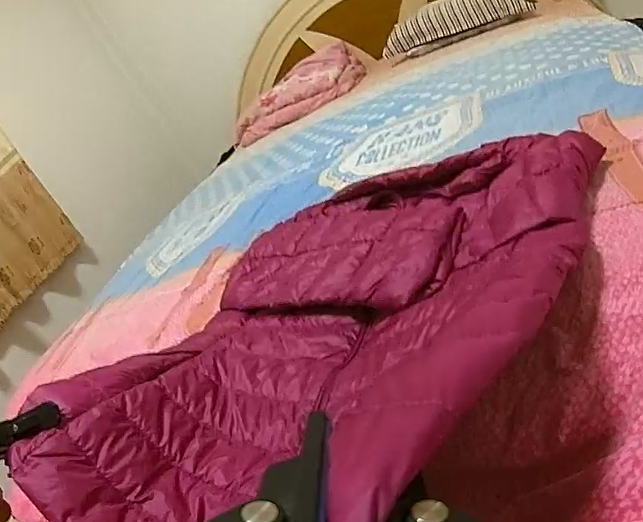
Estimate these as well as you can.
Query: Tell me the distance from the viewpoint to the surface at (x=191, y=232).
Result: approx. 1.11 m
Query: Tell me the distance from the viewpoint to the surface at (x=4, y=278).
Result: approx. 1.57 m
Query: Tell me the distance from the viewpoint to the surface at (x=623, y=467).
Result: approx. 0.16 m
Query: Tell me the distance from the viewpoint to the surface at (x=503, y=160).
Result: approx. 0.42 m
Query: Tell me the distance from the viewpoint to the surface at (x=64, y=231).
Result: approx. 1.88 m
